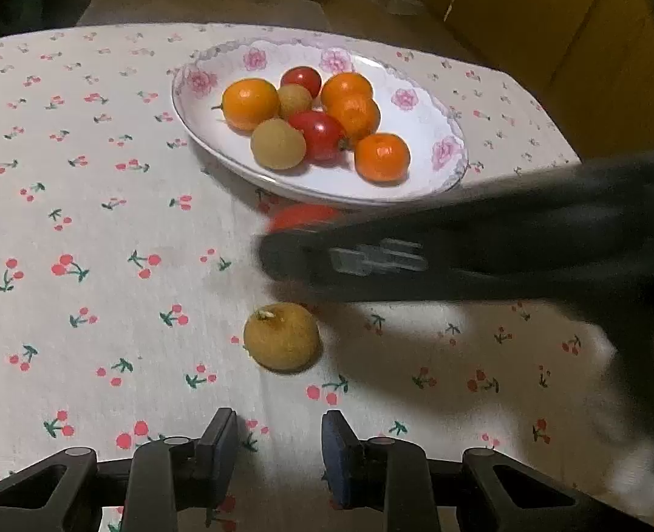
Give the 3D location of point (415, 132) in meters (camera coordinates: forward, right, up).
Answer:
(0.313, 0.064, 0.096)

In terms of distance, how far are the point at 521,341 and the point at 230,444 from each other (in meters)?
0.183

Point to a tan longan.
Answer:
(282,336)

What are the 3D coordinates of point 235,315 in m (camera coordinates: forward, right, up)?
(0.201, -0.041, -0.022)

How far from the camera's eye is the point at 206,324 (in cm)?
19.4

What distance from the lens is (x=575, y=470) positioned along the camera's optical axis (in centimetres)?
19.7

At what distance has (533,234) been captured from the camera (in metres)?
0.071

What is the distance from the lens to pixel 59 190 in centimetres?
21.6

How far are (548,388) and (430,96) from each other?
216 mm

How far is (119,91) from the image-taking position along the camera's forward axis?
28.9cm

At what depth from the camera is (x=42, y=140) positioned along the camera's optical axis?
23.9 centimetres

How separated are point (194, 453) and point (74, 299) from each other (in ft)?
0.383

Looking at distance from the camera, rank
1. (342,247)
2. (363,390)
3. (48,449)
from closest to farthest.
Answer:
(342,247), (48,449), (363,390)

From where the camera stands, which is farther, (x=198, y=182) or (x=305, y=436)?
(x=198, y=182)

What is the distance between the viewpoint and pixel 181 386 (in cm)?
17.3

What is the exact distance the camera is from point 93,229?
0.678 ft

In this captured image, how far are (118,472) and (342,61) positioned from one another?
1.073 feet

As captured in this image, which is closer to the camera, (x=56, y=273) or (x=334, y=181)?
(x=56, y=273)
